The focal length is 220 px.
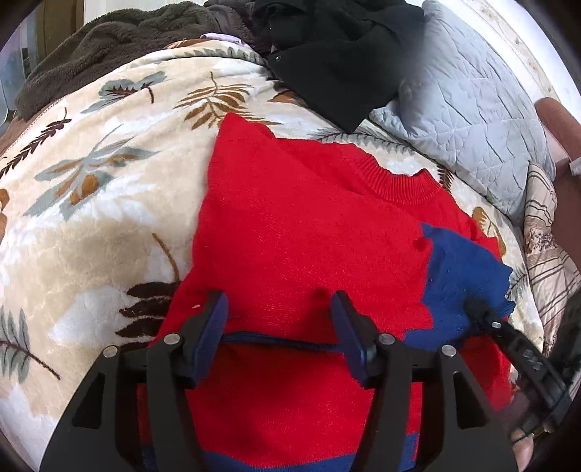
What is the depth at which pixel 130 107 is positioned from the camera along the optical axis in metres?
0.210

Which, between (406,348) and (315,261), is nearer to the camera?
(406,348)

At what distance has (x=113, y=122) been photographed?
0.194 meters

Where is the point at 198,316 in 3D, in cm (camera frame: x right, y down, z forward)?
(-3.5, 3.3, 8.7)

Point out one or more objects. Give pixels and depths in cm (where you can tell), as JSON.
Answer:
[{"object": "grey quilted pillow", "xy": [468, 108]}, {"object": "leaf-patterned plush blanket", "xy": [90, 189], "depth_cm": 13.8}, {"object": "black garment", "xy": [337, 58], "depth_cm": 24.2}, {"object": "ribbed neckline", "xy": [395, 185], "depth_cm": 21.8}, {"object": "brown fleece throw", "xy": [94, 47]}, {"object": "small red sweater", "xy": [301, 232], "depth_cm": 13.8}]

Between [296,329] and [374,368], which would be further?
[296,329]

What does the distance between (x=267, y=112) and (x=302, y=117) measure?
0.167 ft

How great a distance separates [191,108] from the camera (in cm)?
21.5

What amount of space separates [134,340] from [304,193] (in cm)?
15.0

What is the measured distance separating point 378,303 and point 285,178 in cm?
10.7

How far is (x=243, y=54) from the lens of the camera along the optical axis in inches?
12.52

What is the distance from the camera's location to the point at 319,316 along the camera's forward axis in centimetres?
11.8

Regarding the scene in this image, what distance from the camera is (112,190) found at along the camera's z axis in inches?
5.59

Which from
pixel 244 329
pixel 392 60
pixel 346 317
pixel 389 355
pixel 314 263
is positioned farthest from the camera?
pixel 392 60

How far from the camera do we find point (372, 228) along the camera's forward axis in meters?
0.156

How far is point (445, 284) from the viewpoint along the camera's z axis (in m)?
0.143

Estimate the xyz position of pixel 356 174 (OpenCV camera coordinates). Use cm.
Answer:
(7.7, -6.3, 20.7)

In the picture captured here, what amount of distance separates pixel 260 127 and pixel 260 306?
0.517ft
